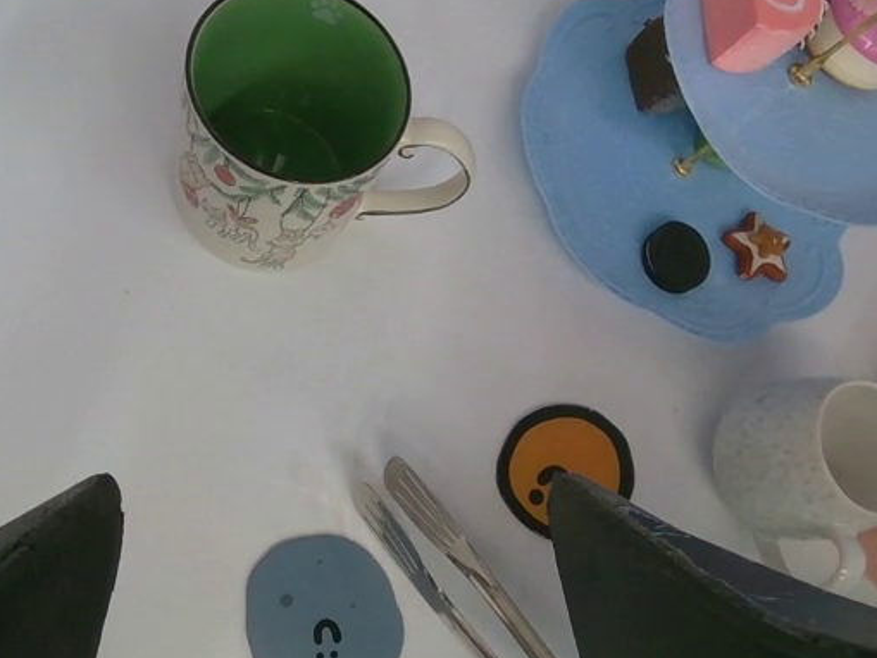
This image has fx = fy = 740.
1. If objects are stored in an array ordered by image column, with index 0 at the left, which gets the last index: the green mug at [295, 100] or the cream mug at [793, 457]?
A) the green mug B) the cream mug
B) the cream mug
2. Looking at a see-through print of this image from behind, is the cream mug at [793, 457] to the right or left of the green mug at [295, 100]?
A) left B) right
A) left
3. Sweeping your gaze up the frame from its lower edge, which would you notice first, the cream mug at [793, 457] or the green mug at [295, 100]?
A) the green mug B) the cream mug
B) the cream mug
